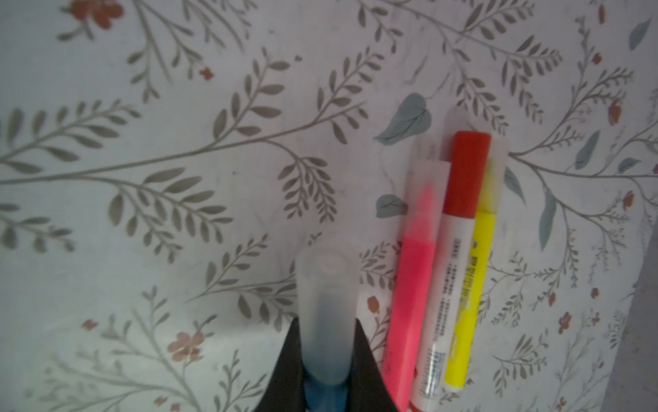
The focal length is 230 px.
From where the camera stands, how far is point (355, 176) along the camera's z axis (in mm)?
105

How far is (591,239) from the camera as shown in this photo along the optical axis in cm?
17.6

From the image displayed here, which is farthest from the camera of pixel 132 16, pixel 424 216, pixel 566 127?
pixel 566 127

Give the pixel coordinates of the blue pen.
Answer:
[326,392]

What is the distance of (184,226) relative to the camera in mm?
86

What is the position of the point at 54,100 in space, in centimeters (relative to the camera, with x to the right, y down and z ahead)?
(-8.3, -2.8, 6.9)

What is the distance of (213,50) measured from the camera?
0.264 feet

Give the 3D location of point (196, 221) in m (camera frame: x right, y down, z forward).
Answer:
(-0.049, 0.008, 0.087)

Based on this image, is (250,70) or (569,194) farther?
(569,194)

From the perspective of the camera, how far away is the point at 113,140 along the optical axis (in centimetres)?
7.5

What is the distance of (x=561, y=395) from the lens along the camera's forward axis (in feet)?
0.648

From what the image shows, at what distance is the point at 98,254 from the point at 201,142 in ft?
0.163

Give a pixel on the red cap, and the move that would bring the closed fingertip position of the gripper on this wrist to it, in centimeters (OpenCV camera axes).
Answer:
(468, 171), offset (6.8, -6.3, 1.5)

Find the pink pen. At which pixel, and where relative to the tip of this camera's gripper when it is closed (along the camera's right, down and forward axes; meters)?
(413, 285), offset (0.043, -0.012, 0.017)

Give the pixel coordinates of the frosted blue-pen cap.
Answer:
(326, 292)

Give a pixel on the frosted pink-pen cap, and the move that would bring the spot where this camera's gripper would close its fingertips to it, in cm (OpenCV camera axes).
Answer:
[427,179], offset (4.8, -6.0, 1.4)

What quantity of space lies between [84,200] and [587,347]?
352 mm

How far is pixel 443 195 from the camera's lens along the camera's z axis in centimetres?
10.6

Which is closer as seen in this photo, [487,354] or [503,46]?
[503,46]

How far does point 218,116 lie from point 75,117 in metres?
0.041

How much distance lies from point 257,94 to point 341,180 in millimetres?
47

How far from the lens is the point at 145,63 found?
75 millimetres
